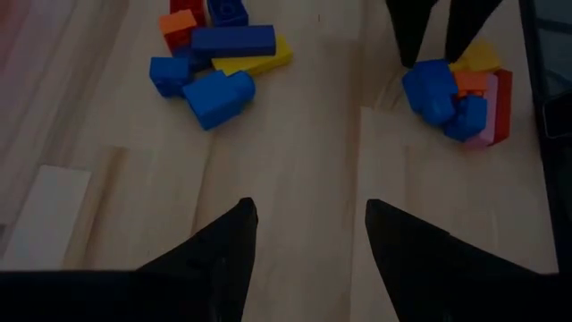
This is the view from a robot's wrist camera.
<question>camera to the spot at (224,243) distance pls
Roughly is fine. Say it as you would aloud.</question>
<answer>Seven centimetres.</answer>
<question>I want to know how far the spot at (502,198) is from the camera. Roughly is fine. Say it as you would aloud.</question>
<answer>Twenty-nine centimetres.</answer>
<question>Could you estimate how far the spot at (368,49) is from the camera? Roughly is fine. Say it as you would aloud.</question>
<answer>Thirty-two centimetres.</answer>
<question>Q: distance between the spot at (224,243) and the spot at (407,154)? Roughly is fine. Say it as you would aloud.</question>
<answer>Twenty-six centimetres.</answer>
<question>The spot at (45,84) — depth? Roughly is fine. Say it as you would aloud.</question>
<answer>Twenty-six centimetres.</answer>
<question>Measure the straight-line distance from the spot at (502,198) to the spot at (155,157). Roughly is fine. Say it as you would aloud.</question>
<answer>Thirty-four centimetres.</answer>
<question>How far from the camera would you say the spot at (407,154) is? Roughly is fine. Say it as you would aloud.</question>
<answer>Twenty-nine centimetres.</answer>
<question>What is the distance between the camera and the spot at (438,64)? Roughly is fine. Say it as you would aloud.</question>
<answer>Twenty-eight centimetres.</answer>
